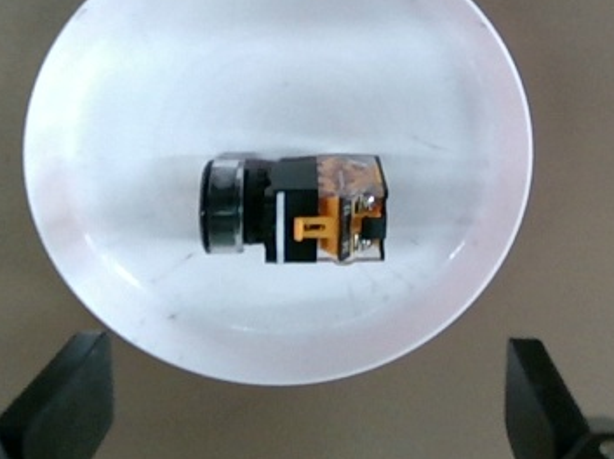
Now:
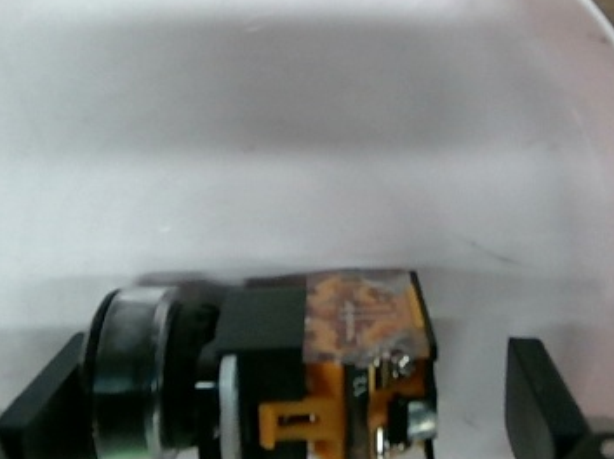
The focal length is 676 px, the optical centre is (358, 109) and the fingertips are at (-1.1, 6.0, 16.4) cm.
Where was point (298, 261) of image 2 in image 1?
[311, 148]
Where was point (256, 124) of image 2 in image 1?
[288, 70]
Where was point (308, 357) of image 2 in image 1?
[321, 194]
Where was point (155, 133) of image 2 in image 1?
[231, 75]
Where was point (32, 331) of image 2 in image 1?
[157, 185]
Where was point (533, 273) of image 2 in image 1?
[449, 155]
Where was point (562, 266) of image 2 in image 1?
[466, 152]
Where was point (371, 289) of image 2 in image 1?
[353, 164]
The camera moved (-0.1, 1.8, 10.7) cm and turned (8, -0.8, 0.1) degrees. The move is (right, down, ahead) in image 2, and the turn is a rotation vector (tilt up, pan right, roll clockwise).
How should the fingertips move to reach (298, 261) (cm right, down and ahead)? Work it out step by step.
Match in image 1: (311, 148)
Lens distortion: small
Without the rotation = (311, 148) rotated by (-8, 0.8, -0.1) degrees = (320, 244)
Shift in x = 320 − 298 = 22 px
Pixels from centre = 320 − 358 = -38 px
Depth = (focal length × move right − pixels from centre × move ahead) ÷ shift = (676 × (-0.1) − (-38) × 10.7) ÷ 22 = (-67.6 − (-406.6)) ÷ 22 = 339 ÷ 22 = 15.4 cm
Right of the camera = (x − centre x) × depth ÷ focal length = (298 − 358) × 15.4 ÷ 676 = -1.4 cm
Down from the camera = (y − centre y) × depth ÷ focal length = (261 − 109) × 15.4 ÷ 676 = 3.5 cm
Offset = (right, down, depth) − fingertips = (-1.4, 3.5, 15.4) − (-1.1, 6.0, 16.4) = (-0.3, -2.5, -1.0) cm
Between the fingers? no
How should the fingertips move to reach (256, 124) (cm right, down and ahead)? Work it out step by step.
Match in image 1: (288, 70)
Lens distortion: small
Without the rotation = (288, 70) rotated by (-8, 0.8, -0.1) degrees = (297, 165)
Shift in x = 297 − 256 = 41 px
Pixels from centre = 297 − 358 = -61 px
Depth = (focal length × move right − pixels from centre × move ahead) ÷ shift = (676 × (-0.1) − (-61) × 10.7) ÷ 41 = (-67.6 − (-652.7)) ÷ 41 = 585.1 ÷ 41 = 14.3 cm
Right of the camera = (x − centre x) × depth ÷ focal length = (256 − 358) × 14.3 ÷ 676 = -2.2 cm
Down from the camera = (y − centre y) × depth ÷ focal length = (124 − 109) × 14.3 ÷ 676 = 0.3 cm
Offset = (right, down, depth) − fingertips = (-2.2, 0.3, 14.3) − (-1.1, 6.0, 16.4) = (-1.1, -5.7, -2.1) cm
Between the fingers? no
